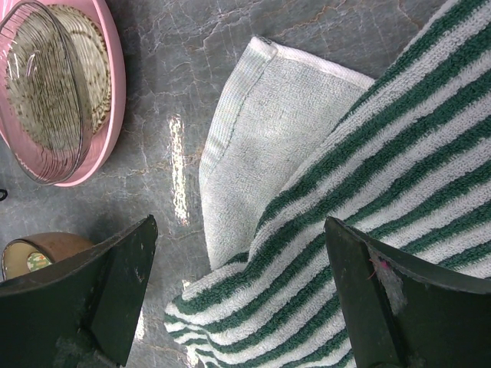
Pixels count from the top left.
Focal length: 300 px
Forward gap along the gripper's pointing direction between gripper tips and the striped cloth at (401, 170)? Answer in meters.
0.019 meters
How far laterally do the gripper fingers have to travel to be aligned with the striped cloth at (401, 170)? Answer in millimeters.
right by 80 millimeters
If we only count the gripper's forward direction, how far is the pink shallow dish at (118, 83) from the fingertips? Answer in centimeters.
11.7 centimeters
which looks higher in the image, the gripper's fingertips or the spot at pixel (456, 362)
the gripper's fingertips
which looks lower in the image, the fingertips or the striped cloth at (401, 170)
the fingertips
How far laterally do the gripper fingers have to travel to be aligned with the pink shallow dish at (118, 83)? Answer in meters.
left by 0.089 meters
